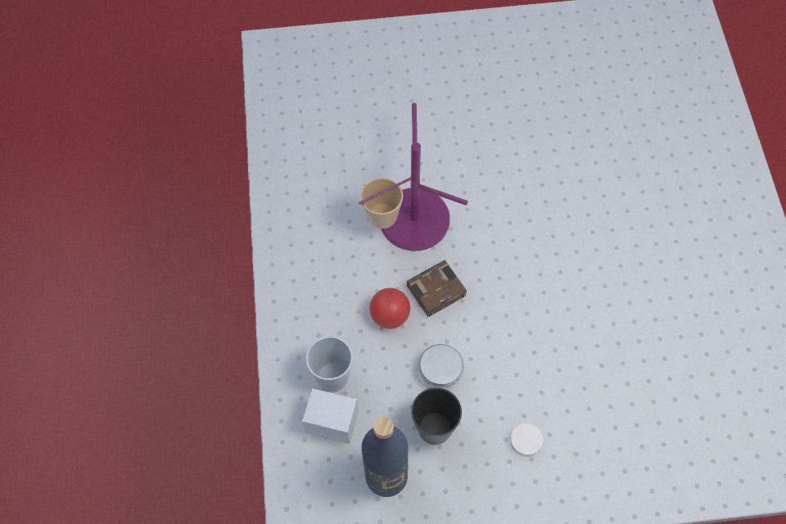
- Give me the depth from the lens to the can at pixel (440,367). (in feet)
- From the lens, the can at pixel (440,367) is about 6 ft away.
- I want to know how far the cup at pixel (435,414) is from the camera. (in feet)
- From the lens, the cup at pixel (435,414) is about 6 ft away.
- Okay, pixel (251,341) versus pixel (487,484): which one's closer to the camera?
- In the comparison between pixel (251,341) and pixel (487,484), the closer to the camera is pixel (487,484).
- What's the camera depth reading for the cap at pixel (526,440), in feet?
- The picture puts the cap at pixel (526,440) at a depth of 6 ft.
